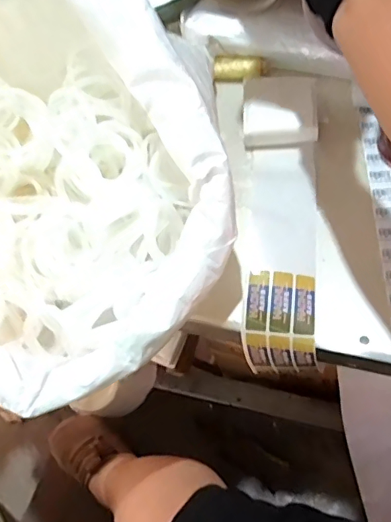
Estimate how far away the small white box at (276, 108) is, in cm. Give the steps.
Endpoints: (242, 114), (317, 114)
True size ≈ 9.5 cm
Size in pixels = 317 − 242 = 75 px
Focal length ≈ 490 px
Depth = focal length × true size / size in pixels = 490 × 9.5 / 75 = 62.1 cm
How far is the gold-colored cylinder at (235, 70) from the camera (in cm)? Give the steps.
Endpoints: (213, 69), (263, 69)
True size ≈ 6.9 cm
Size in pixels = 263 − 213 = 50 px
Depth = focal length × true size / size in pixels = 490 × 6.9 / 50 = 67.6 cm
